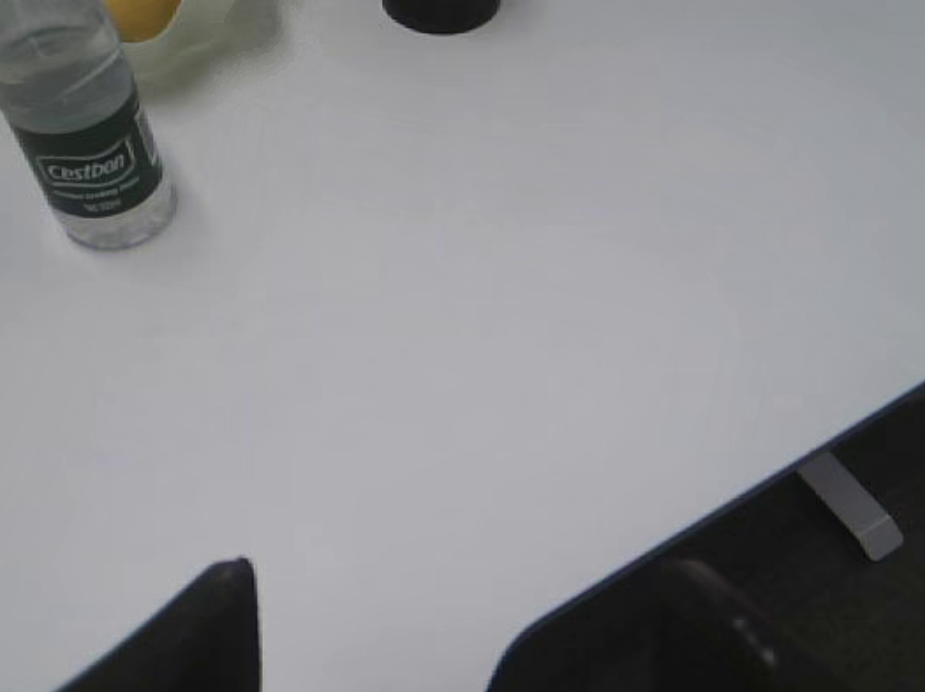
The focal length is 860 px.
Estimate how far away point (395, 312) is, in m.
0.398
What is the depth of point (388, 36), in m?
0.512
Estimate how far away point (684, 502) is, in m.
0.346
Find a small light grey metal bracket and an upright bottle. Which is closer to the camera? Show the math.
Small light grey metal bracket: at (850, 502), depth ≈ 117.5 cm
Upright bottle: at (80, 132), depth ≈ 36.8 cm
Comparison: 36.8 < 117.5
Answer: upright bottle
